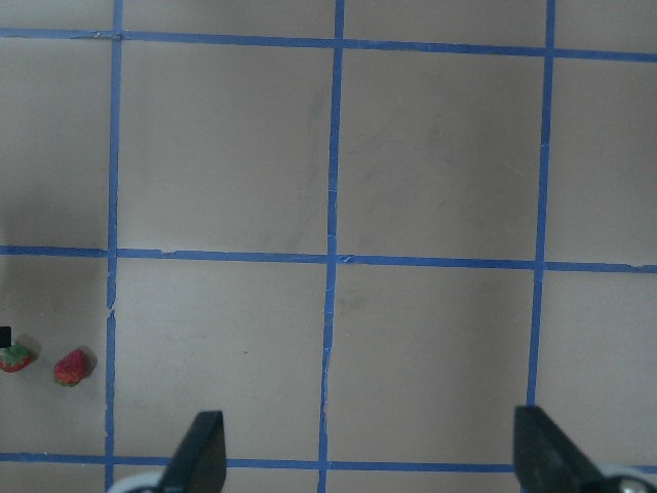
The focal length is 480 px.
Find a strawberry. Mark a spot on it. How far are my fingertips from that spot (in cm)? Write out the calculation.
Where the fingertips would meet: pixel (366, 419), depth ≈ 16.0 cm
Strawberry: pixel (72, 369), depth ≈ 50.4 cm
Ahead = object depth - fingertip depth = 50.4 - 16.0 = 34.4 cm
Right of the fingertips ≈ -28.5 cm
Down from the fingertips ≈ 7.1 cm
Straight-line distance = sqrt(ahead^2 + right^2 + down^2) = sqrt(34.4^2 + (-28.5)^2 + 7.1^2) = 45.2 cm
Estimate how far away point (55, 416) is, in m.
0.527
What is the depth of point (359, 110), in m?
0.525
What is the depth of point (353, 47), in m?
0.523
